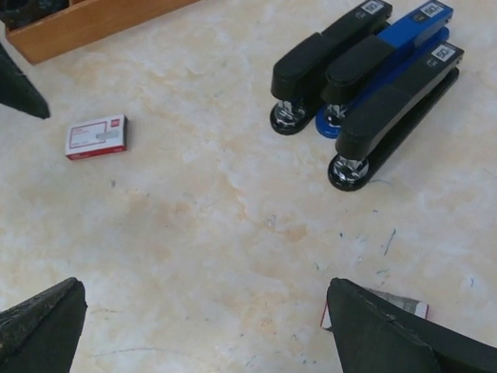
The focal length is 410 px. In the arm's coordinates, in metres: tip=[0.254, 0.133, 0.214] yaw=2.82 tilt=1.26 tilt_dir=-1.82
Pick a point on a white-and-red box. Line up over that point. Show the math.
White-and-red box: pixel (96, 137)
Spot straight below the gripper: (268, 347)
Gap right in the picture ≈ -0.171 m
Gap up in the picture ≈ 0.217 m
Picture right, in the arm's axes = (cos(yaw), sin(yaw)) = (cos(2.82), sin(2.82)) = (-0.949, 0.316)
Picture up, in the arm's axes = (-sin(yaw), cos(yaw)) = (-0.316, -0.949)
Move = gap right × picture right + gap up × picture up = -0.171 × (-0.949, 0.316) + 0.217 × (-0.316, -0.949) = (0.094, -0.260) m
New position = tip + move = (0.254, 0.133) + (0.094, -0.260) = (0.348, -0.127) m
Distance to move = √(0.094² + (-0.260)²) = 0.276 m
Lined up before the move (within 0.02 m)? 0.276 ≥ 0.02, so no
